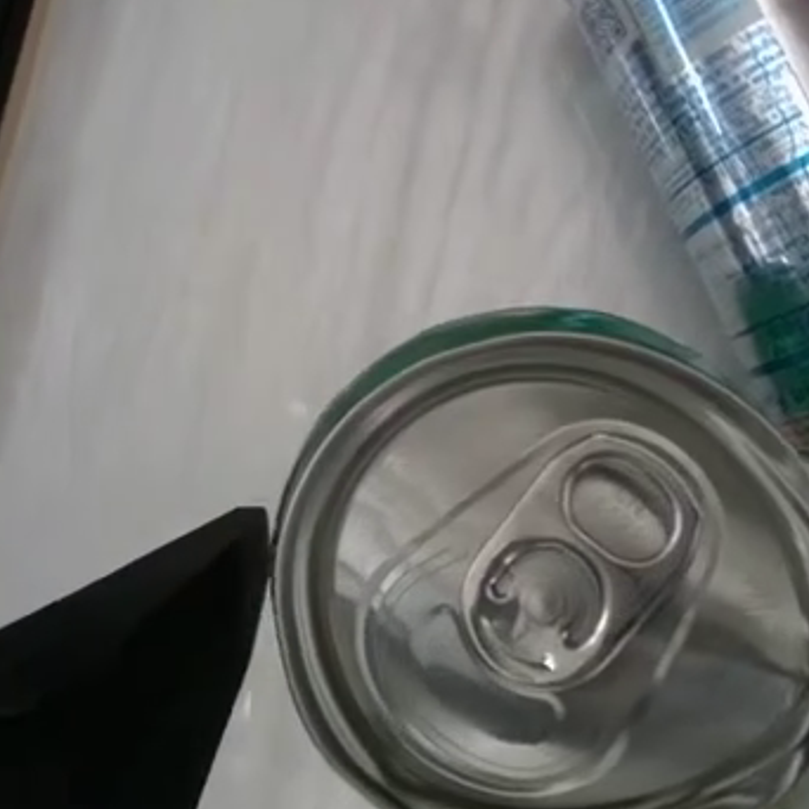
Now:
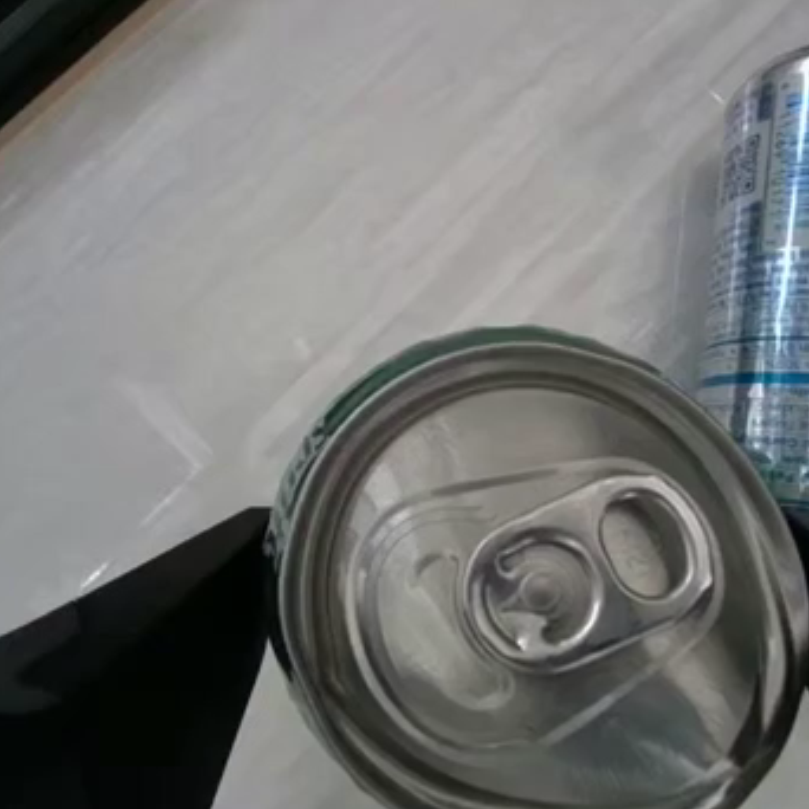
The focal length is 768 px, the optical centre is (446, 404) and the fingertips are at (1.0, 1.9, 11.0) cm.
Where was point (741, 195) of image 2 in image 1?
[617, 43]
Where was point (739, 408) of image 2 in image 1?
[733, 238]
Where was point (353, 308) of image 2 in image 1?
[324, 348]
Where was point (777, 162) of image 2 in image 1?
out of view
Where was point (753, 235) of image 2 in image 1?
[650, 73]
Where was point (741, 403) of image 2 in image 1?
[733, 232]
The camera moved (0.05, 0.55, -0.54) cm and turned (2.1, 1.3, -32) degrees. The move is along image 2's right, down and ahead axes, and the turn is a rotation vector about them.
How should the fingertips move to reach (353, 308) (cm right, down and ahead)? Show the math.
Match in image 1: (324, 348)
Lens distortion: small
Without the rotation = (324, 348) rotated by (-2.1, -1.3, 32) degrees = (348, 314)
Shift in y = 314 - 308 = 6 px, too small to triangulate
Depth ≈ 20.1 cm
Right of the camera = (x - centre x) * depth / focal length = (353 - 446) * 20.1 / 768 = -2.4 cm
Down from the camera = (y - centre y) * depth / focal length = (308 - 404) * 20.1 / 768 = -2.5 cm
From the fingertips = (right, down, depth) - fingertips = (-2.4, -2.5, 20.1) - (1.0, 1.9, 11.0) = (-3.4, -4.4, 9.1) cm
Would closing now pinch that exact spot? no
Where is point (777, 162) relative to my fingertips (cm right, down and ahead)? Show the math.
Match in image 1: out of view, so can't triangulate
Depth ≈ 16.5 cm
Right of the camera = (x - centre x) * depth / focal length = (777 - 446) * 16.5 / 768 = 7.1 cm
Down from the camera = (y - centre y) * depth / focal length = (162 - 404) * 16.5 / 768 = -5.2 cm
From the fingertips = (right, down, depth) - fingertips = (7.1, -5.2, 16.5) - (1.0, 1.9, 11.0) = (6.1, -7.1, 5.5) cm
Would closing now pinch that exact spot? no
